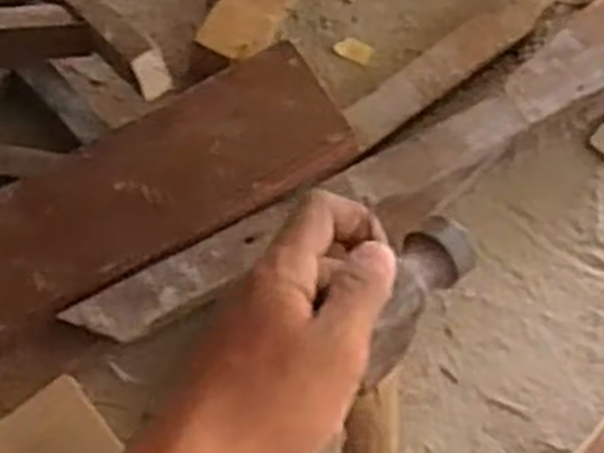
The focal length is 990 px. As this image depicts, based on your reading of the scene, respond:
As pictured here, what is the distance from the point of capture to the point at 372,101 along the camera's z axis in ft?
2.11

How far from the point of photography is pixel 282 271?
38.3cm

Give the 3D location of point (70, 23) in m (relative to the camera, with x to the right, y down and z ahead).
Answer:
(-0.144, -0.126, 0.599)

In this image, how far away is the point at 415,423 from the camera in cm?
59.5

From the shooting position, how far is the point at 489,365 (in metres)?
0.61

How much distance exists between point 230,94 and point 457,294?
0.608ft

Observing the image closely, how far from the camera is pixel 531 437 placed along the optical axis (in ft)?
1.97

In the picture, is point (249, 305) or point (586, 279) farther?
point (586, 279)

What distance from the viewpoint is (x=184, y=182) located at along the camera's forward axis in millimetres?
588

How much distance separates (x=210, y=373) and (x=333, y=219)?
0.09 metres

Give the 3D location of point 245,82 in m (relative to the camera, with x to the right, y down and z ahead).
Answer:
(-0.035, -0.089, 0.604)

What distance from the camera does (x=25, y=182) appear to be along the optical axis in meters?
0.58

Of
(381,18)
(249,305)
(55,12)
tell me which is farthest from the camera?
(381,18)

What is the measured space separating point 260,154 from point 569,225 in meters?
0.20

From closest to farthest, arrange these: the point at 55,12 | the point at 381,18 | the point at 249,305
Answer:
the point at 249,305, the point at 55,12, the point at 381,18

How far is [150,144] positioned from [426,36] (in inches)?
8.36

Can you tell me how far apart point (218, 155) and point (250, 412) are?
0.876ft

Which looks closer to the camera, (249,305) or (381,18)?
(249,305)

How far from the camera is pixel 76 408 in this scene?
569mm

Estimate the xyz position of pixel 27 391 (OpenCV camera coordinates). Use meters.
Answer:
(-0.157, 0.094, 0.571)

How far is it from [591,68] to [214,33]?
244 mm

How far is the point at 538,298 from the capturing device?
0.63 m

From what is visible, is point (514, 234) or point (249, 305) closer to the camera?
point (249, 305)
